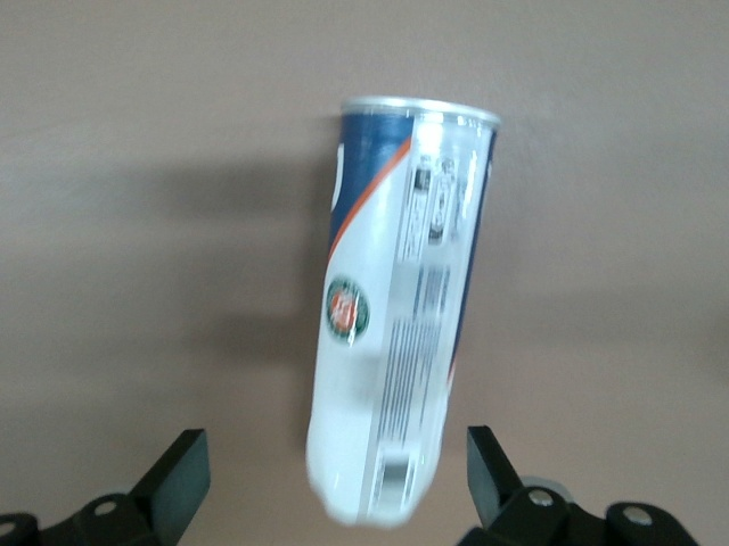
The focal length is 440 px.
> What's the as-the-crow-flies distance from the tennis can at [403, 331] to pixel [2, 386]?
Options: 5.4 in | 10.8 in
10.8 in
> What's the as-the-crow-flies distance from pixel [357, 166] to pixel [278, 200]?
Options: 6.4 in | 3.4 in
3.4 in
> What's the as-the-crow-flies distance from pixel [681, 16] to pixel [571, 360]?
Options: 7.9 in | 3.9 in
7.9 in
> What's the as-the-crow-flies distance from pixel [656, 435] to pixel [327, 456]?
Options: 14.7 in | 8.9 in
8.9 in
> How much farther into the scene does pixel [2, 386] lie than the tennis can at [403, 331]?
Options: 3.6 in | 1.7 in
3.6 in
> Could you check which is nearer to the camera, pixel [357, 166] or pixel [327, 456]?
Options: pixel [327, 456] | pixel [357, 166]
pixel [357, 166]
